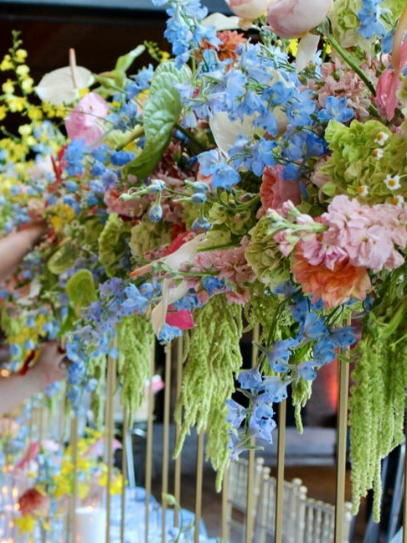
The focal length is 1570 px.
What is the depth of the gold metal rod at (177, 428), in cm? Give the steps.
Edge pixels: (179, 338), (176, 526)
Actual size ≈ 28.5 cm
Size in pixels = √((179 − 176)² + (526 − 338)²) = 188 px
Depth = focal length × actual size / size in pixels = 1570 × 28.5 / 188 = 238.0 cm
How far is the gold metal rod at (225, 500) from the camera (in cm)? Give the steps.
Edge pixels: (226, 468), (224, 542)
Actual size ≈ 10.5 cm
Size in pixels = √((226 − 224)² + (542 − 468)²) = 74 px
Depth = focal length × actual size / size in pixels = 1570 × 10.5 / 74 = 222.8 cm
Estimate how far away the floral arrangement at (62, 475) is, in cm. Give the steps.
Edge pixels: (17, 503), (103, 438)
Actual size ≈ 30.1 cm
Size in pixels = √((103 − 17)² + (503 − 438)²) = 108 px
Depth = focal length × actual size / size in pixels = 1570 × 30.1 / 108 = 437.6 cm
